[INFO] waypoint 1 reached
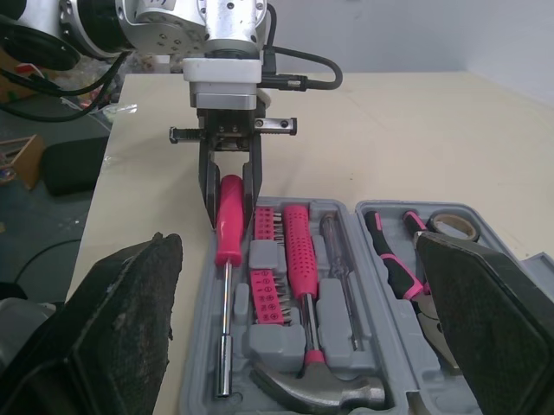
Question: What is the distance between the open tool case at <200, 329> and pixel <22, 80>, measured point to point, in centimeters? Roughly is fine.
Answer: 28

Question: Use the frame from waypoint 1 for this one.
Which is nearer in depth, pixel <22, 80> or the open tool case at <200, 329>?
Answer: open tool case at <200, 329>

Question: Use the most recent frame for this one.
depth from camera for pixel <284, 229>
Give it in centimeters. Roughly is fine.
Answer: 29

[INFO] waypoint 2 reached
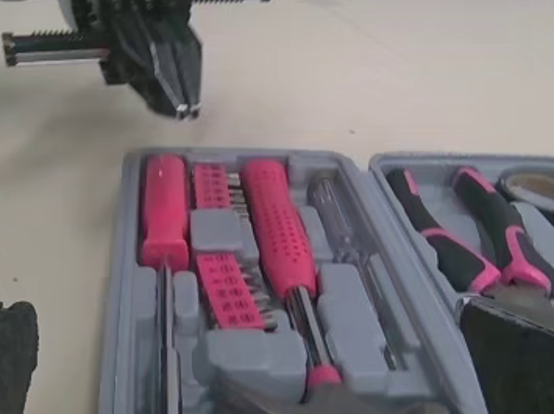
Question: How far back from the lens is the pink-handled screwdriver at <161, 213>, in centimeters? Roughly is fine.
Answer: 26

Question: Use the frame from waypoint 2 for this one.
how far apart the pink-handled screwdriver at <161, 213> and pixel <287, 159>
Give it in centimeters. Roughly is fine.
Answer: 9

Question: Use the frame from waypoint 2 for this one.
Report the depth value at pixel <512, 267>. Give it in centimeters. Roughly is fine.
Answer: 26

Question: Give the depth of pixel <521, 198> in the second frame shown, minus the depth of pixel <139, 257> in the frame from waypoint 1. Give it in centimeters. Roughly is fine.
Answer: 25

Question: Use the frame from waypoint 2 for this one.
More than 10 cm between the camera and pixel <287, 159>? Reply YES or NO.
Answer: YES.

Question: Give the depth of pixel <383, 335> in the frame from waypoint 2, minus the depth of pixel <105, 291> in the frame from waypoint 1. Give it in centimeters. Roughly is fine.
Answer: 16

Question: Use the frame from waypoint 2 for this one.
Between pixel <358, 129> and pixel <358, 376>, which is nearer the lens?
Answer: pixel <358, 376>

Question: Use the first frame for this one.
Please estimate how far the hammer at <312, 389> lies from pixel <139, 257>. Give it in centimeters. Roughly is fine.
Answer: 14

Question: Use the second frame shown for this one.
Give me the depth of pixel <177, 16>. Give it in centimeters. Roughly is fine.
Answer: 29

